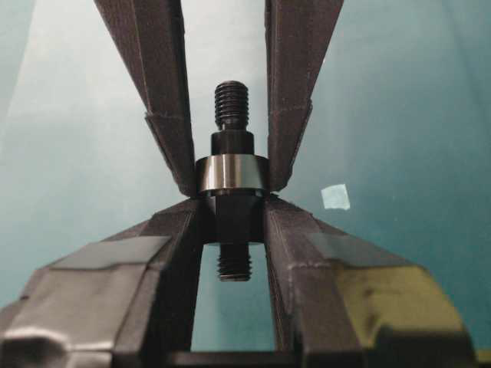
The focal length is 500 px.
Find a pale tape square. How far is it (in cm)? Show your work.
Position in the image: (335, 197)
Edge pixels: (321, 201), (348, 196)
Size in the image = sqrt((348 - 321)^2 + (201 - 196)^2) = 27 px
Actual size ≈ 1.2 cm
Depth = focal length * actual size / size in the image = 500 * 1.2 / 27 = 22.2 cm
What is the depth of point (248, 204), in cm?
15.2
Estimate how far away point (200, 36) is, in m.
0.285
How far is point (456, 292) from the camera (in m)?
0.193
